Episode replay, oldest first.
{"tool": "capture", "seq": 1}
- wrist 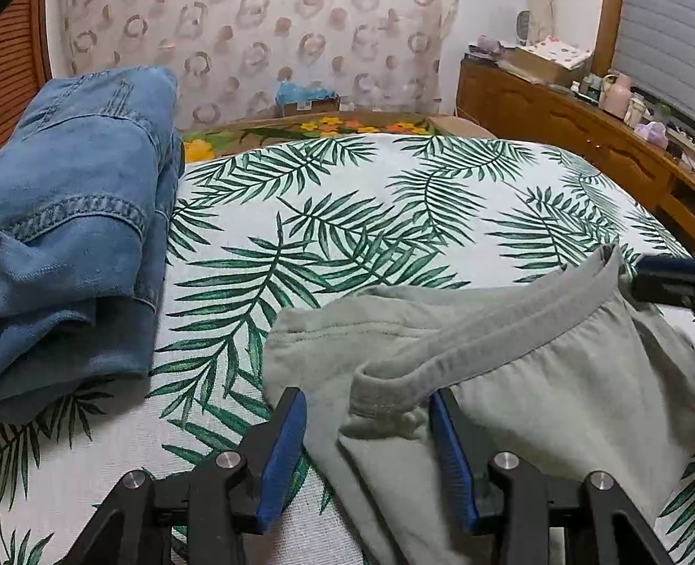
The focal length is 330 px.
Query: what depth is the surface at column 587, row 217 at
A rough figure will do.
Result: I'd say 243 millimeters.
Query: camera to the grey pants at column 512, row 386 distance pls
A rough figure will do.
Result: It's roughly 98 millimeters from the lens.
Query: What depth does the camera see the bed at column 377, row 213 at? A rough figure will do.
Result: About 223 millimeters from the camera.
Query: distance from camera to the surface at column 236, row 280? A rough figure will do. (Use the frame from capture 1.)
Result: The depth is 177 millimeters.
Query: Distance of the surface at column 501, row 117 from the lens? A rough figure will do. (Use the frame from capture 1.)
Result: About 1554 millimeters.
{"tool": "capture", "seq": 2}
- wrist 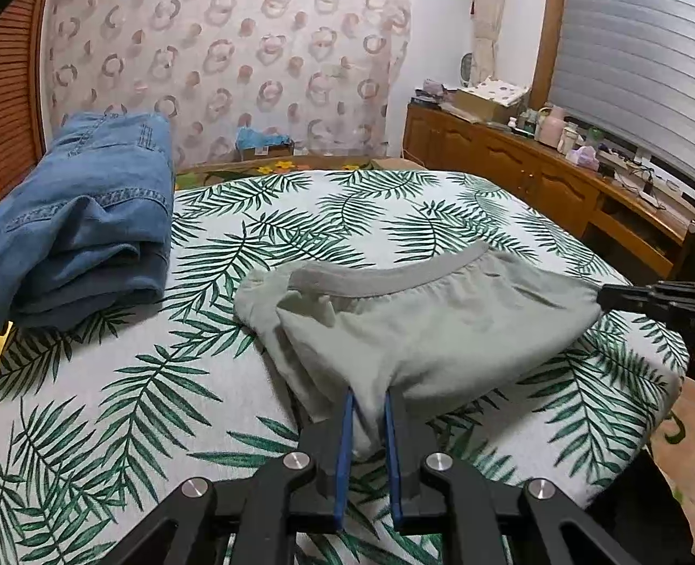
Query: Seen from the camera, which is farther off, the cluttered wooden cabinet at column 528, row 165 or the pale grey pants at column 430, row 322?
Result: I think the cluttered wooden cabinet.
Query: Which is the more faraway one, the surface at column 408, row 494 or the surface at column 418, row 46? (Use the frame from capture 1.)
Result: That would be the surface at column 418, row 46.
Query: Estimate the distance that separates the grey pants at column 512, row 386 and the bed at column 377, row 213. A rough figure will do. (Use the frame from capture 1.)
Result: About 153 millimeters, straight-line.
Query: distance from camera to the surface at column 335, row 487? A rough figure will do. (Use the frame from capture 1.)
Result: The surface at column 335, row 487 sits about 99 millimeters away.
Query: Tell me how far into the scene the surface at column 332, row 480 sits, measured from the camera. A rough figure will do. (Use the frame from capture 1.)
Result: Roughly 100 millimeters.
